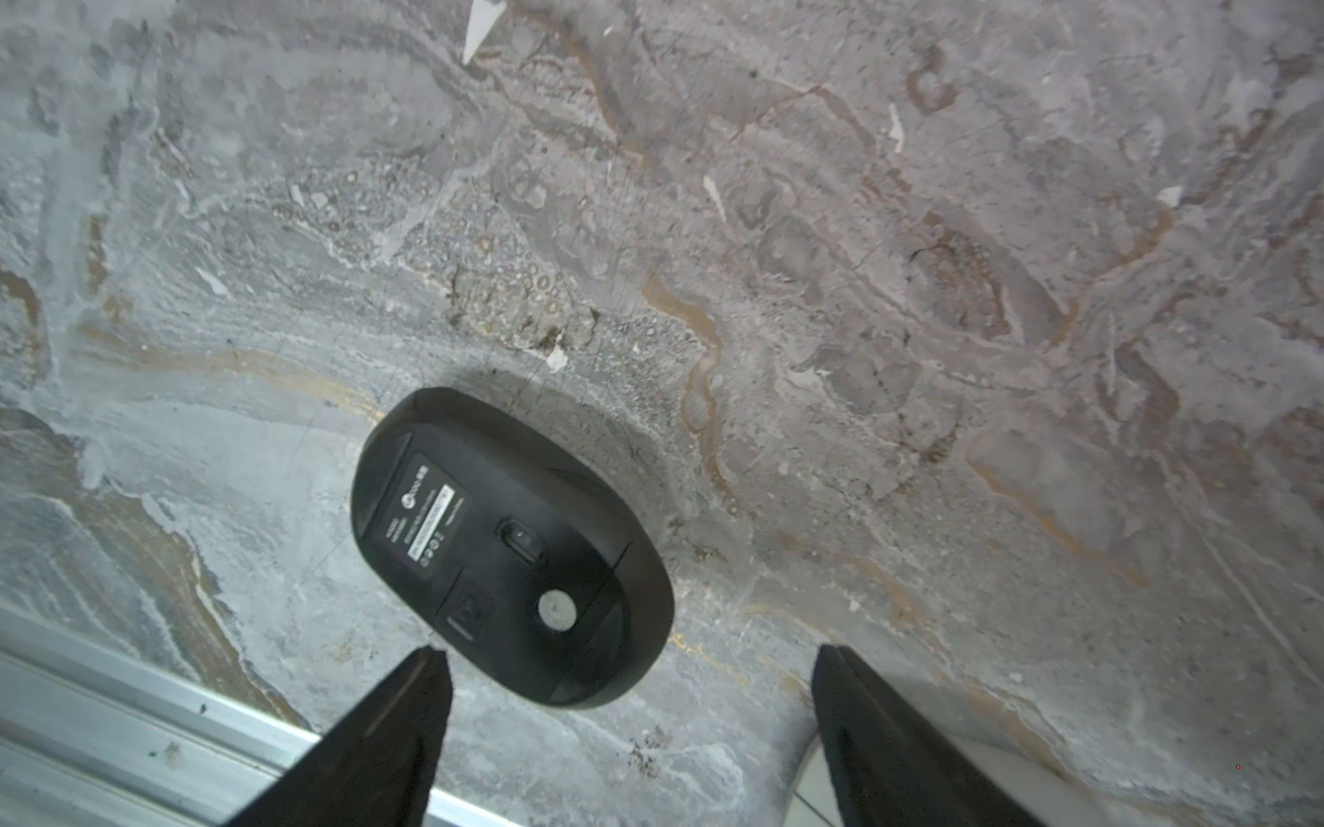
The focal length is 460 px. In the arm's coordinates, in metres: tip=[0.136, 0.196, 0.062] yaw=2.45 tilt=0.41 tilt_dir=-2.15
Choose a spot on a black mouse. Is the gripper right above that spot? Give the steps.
Black mouse: at (507, 544)
Spot straight below the gripper: (642, 621)
Offset right in the picture ≈ -0.035 m
Offset up in the picture ≈ 0.016 m
Picture right, in the arm's axes = (cos(yaw), sin(yaw)) = (cos(2.45), sin(2.45)) = (-0.770, 0.638)
Picture up, in the arm's axes = (-sin(yaw), cos(yaw)) = (-0.638, -0.770)
Move = offset right × picture right + offset up × picture up = -0.035 × (-0.770, 0.638) + 0.016 × (-0.638, -0.770) = (0.017, -0.035) m
Target = tip + move = (0.136, 0.196) + (0.017, -0.035) = (0.153, 0.161) m
Length of the move = √(0.017² + (-0.035)²) = 0.039 m
Lined up (within 0.02 m)? 0.039 ≥ 0.02, so no
